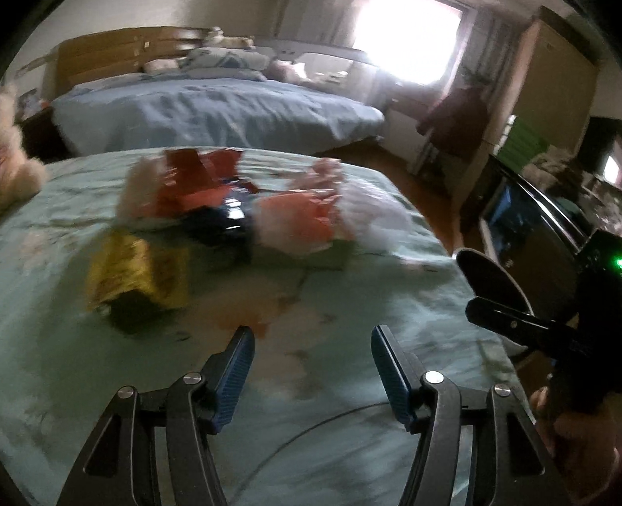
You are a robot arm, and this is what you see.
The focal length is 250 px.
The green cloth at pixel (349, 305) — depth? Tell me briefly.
Estimated at 8.7 inches.
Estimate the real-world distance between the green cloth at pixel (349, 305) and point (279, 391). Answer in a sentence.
I get 4.0 inches.
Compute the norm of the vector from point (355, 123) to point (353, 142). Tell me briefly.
Roughly 7.5 inches in a straight line.
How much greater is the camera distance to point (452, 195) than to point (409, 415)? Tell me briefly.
Roughly 67.8 inches farther from the camera.
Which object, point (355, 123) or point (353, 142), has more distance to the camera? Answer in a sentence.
Point (353, 142) sits farther back.
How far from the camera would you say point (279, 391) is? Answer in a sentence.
I'd say 5.9 inches.
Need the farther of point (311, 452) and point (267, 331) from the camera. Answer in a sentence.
Point (267, 331) is further away.
